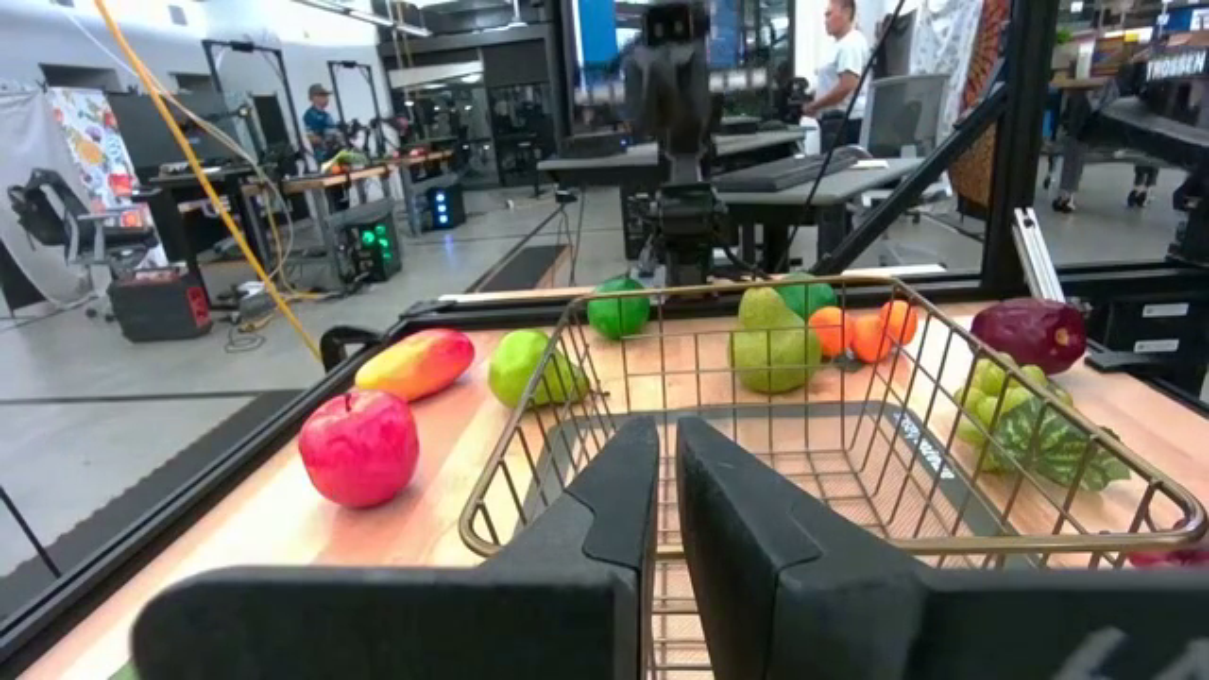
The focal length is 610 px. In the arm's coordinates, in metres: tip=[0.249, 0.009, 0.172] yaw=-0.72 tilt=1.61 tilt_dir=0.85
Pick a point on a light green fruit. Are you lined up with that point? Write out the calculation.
Light green fruit: at (766, 348)
Going straight down, the gripper lands: below the image
Offset right in the image ≈ 0.106 m
Offset up in the image ≈ 0.388 m
Image right, in the arm's axes = (cos(yaw), sin(yaw)) = (cos(-0.72), sin(-0.72)) = (0.752, -0.659)
Image up, in the arm's axes = (-sin(yaw), cos(yaw)) = (0.659, 0.752)
Move = offset right × image right + offset up × image up = 0.106 × (0.752, -0.659) + 0.388 × (0.659, 0.752) = (0.335, 0.222) m
Goal = tip + move = (0.249, 0.009) + (0.335, 0.222) = (0.584, 0.231) m
Length of the move = √(0.335² + 0.222²) = 0.402 m
Lined up (within 0.02 m)? 0.402 ≥ 0.02, so no
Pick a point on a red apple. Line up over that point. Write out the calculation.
Red apple: at (359, 441)
Going straight down, the gripper lands: below the image
Offset right in the image ≈ -0.187 m
Offset up in the image ≈ 0.260 m
Image right, in the arm's axes = (cos(yaw), sin(yaw)) = (cos(-0.72), sin(-0.72)) = (0.752, -0.659)
Image up, in the arm's axes = (-sin(yaw), cos(yaw)) = (0.659, 0.752)
Move = offset right × image right + offset up × image up = -0.187 × (0.752, -0.659) + 0.260 × (0.659, 0.752) = (0.031, 0.319) m
Goal = tip + move = (0.249, 0.009) + (0.031, 0.319) = (0.280, 0.328) m
Length of the move = √(0.031² + 0.319²) = 0.321 m
Lined up to begin with (within 0.02 m)? 0.321 ≥ 0.02, so no
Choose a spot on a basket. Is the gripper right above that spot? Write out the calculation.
Basket: at (854, 435)
Going straight down, the gripper lands: below the image
Offset right in the image ≈ 0.154 m
Offset up in the image ≈ 0.314 m
Image right, in the arm's axes = (cos(yaw), sin(yaw)) = (cos(-0.72), sin(-0.72)) = (0.752, -0.659)
Image up, in the arm's axes = (-sin(yaw), cos(yaw)) = (0.659, 0.752)
Move = offset right × image right + offset up × image up = 0.154 × (0.752, -0.659) + 0.314 × (0.659, 0.752) = (0.323, 0.135) m
Goal = tip + move = (0.249, 0.009) + (0.323, 0.135) = (0.572, 0.144) m
Length of the move = √(0.323² + 0.135²) = 0.350 m
Lined up (within 0.02 m)? 0.350 ≥ 0.02, so no
